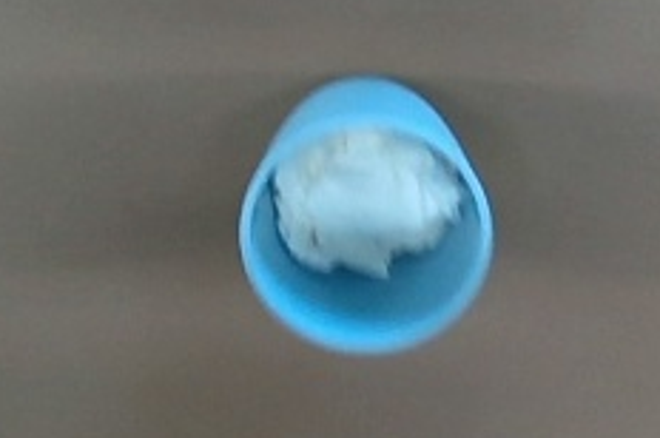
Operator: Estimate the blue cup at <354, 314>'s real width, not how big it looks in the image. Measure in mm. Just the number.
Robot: 84
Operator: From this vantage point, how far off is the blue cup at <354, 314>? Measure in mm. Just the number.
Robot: 375
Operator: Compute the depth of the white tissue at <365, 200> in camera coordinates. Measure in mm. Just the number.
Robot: 384
